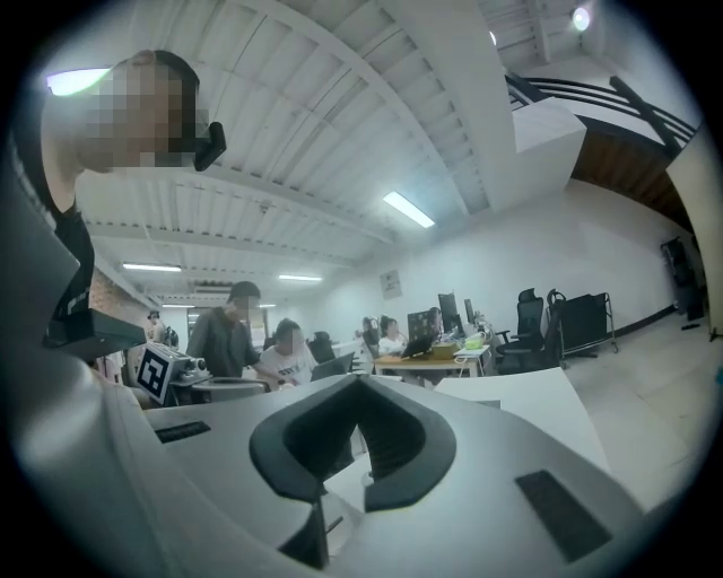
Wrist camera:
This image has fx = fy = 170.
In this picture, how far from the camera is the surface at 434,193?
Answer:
roughly 286.3 cm
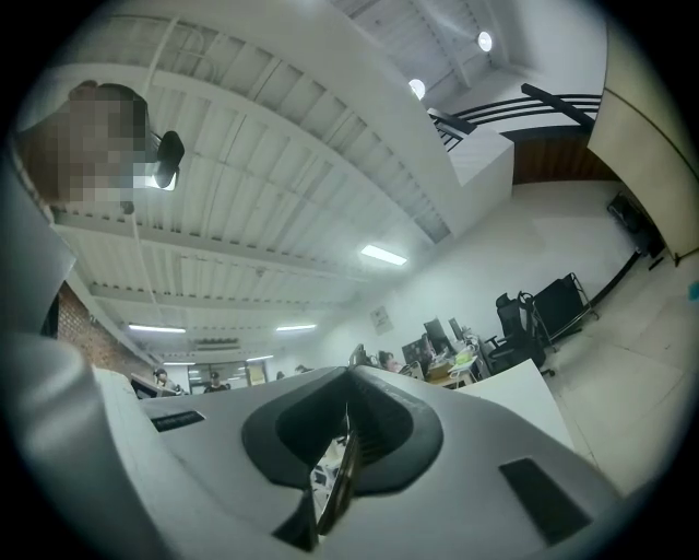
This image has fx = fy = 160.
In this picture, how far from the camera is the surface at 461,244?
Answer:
roughly 354.2 cm
